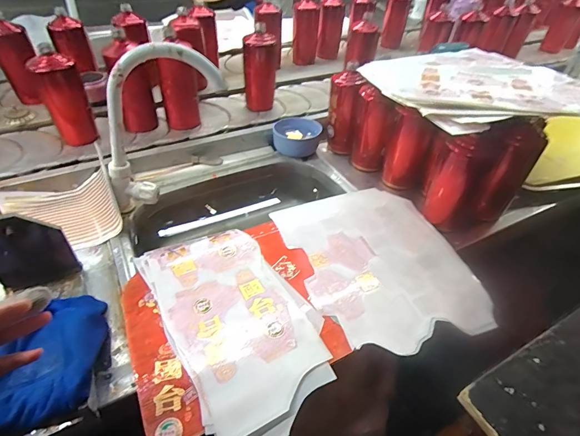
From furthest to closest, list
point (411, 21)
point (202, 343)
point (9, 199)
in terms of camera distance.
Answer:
point (411, 21) > point (9, 199) > point (202, 343)

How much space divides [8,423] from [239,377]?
0.755ft

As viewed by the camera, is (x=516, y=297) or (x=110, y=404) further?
(x=516, y=297)

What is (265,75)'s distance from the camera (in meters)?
0.876

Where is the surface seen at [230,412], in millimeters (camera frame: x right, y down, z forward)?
(-66, 216, 392)

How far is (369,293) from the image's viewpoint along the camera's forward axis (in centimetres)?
52.4

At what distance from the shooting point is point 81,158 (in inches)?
26.90

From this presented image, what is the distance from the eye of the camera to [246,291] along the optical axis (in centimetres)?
51.6

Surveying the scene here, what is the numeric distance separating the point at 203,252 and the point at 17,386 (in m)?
0.277

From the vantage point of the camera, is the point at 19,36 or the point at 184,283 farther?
the point at 19,36

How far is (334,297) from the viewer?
0.518 m

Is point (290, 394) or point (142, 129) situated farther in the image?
point (142, 129)

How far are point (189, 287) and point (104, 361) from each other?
138mm

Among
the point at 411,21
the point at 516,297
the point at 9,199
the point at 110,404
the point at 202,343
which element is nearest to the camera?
the point at 110,404

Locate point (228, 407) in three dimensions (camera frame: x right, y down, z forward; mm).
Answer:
(-69, 213, 395)

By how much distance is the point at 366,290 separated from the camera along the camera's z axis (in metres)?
0.529

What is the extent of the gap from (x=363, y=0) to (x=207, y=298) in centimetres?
106.8

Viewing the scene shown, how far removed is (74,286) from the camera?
508 millimetres

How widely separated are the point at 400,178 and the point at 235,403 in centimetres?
53.1

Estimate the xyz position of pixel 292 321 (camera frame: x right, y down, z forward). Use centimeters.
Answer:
(0.3, 14.3, 48.8)

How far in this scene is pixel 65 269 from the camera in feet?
1.693

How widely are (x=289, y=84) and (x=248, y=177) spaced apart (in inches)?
14.77

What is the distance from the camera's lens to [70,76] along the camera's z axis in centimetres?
67.0
